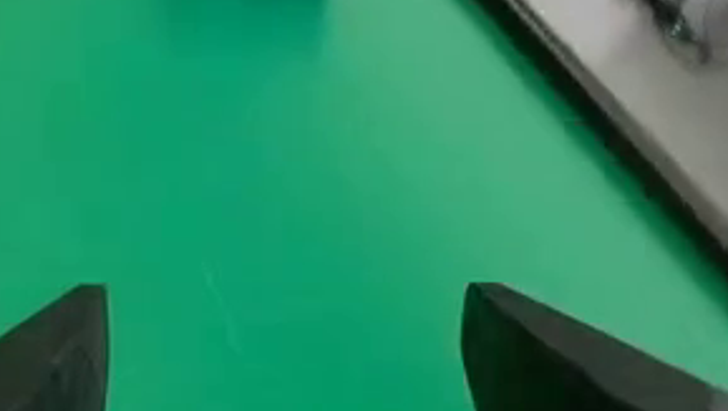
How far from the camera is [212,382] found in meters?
0.318

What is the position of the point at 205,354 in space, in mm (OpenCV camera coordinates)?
(-65, 60, 324)

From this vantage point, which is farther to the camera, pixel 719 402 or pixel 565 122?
pixel 565 122

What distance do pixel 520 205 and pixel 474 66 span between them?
0.363 ft

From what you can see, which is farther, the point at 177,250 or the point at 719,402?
the point at 177,250

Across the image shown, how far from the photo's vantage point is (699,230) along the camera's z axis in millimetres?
506

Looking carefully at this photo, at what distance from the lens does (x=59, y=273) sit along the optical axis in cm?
31.5

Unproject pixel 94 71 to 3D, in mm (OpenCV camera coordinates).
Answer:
(-136, -67, 392)

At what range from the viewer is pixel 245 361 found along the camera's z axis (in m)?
0.331

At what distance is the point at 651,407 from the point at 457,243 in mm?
355

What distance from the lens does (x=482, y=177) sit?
18.57 inches

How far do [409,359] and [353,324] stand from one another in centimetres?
2.8

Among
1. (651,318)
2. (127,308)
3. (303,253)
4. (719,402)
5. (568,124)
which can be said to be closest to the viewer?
(719,402)

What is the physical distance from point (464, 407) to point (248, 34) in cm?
23.4

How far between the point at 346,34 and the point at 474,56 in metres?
0.091

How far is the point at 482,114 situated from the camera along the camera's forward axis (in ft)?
1.668

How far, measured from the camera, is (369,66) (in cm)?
49.1

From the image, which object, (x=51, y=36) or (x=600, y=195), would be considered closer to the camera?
(x=51, y=36)

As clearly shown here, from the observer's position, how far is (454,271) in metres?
0.417

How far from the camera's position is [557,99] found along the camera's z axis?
0.548 metres

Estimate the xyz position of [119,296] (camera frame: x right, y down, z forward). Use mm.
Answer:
(-100, 37, 321)

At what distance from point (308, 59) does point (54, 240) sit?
0.662 ft

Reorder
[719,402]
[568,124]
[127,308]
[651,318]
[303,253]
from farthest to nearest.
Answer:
[568,124] > [651,318] > [303,253] > [127,308] > [719,402]
